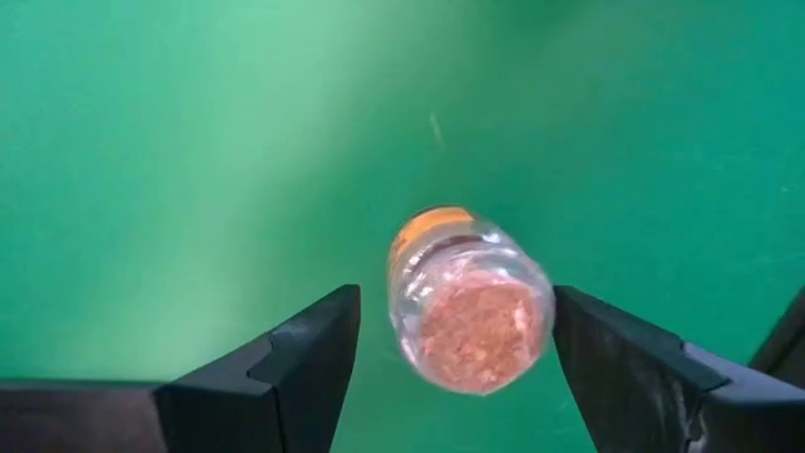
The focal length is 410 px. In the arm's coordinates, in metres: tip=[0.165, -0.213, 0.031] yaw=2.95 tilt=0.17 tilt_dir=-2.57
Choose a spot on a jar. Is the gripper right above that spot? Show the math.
Jar: at (468, 302)
Spot straight below the gripper: (443, 301)
Gap right in the picture ≈ 0.000 m
Gap up in the picture ≈ 0.008 m
Picture right, in the arm's axes = (cos(yaw), sin(yaw)) = (cos(2.95), sin(2.95)) = (-0.982, 0.190)
Picture up, in the arm's axes = (-sin(yaw), cos(yaw)) = (-0.190, -0.982)
Move = gap right × picture right + gap up × picture up = 0.000 × (-0.982, 0.190) + 0.008 × (-0.190, -0.982) = (-0.002, -0.008) m
Target = tip + move = (0.165, -0.213) + (-0.002, -0.008) = (0.163, -0.221) m
Length of the move = √((-0.002)² + (-0.008)²) = 0.008 m
Lined up (within 0.02 m)? 0.008 < 0.02, so yes
